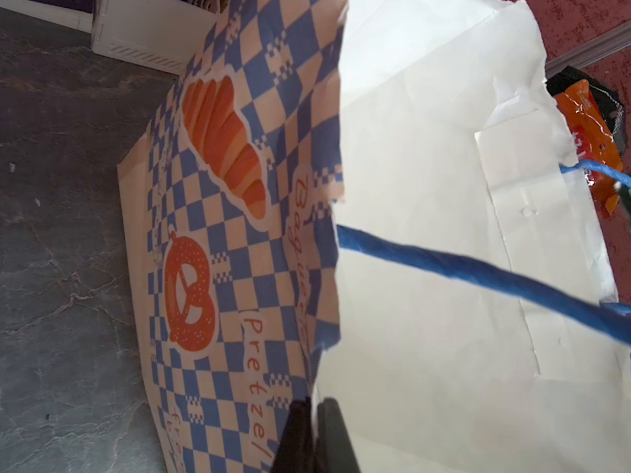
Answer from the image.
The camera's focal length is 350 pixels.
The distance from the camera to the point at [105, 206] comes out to 29.4 cm.
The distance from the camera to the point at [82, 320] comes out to 27.3 cm.
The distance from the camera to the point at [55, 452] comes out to 25.3 cm.
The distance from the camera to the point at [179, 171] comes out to 16.8 cm.
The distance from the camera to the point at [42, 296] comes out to 26.1 cm.
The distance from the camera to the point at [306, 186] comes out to 9.2 cm.
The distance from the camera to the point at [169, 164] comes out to 17.9 cm.
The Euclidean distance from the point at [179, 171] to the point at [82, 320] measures 17.8 cm.
